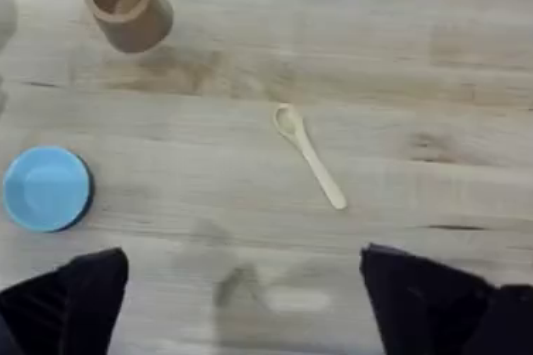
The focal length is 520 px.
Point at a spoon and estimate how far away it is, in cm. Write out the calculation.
Position in the image: (286, 119)
Edge pixels: (278, 106), (346, 207)
Span in the image = √((346 − 278)² + (207 − 106)²) = 122 px
Real span ≈ 11.2 cm
Distance = focal length × real span ÷ span in the image = 520 × 11.2 ÷ 122 = 47.7 cm
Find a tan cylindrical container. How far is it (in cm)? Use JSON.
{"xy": [132, 10], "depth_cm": 43.5}
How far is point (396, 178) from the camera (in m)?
0.468
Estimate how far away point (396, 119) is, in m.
0.476
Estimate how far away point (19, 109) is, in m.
0.489
